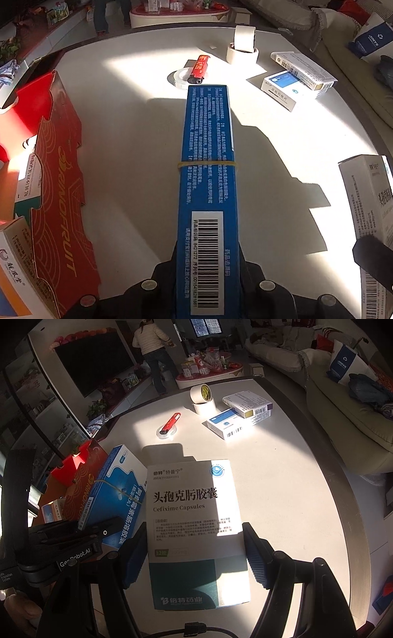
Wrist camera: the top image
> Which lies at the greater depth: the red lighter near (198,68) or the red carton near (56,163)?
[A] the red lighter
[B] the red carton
[A]
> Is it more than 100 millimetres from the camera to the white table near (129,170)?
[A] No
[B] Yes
[B]
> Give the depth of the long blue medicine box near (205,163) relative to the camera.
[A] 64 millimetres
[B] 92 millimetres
[B]
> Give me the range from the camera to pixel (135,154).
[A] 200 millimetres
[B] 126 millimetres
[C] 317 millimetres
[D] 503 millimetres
[A]
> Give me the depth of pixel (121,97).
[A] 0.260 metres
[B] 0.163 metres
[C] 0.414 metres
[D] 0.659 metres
[A]
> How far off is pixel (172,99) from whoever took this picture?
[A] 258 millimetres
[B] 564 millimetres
[A]
